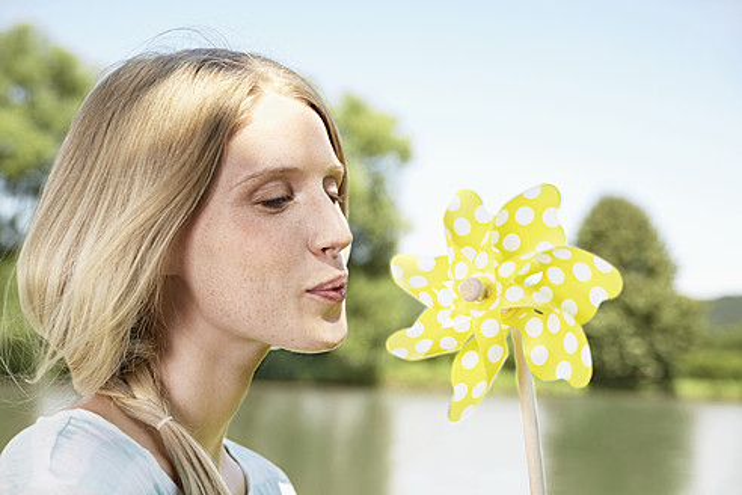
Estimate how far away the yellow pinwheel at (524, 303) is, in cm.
94.6
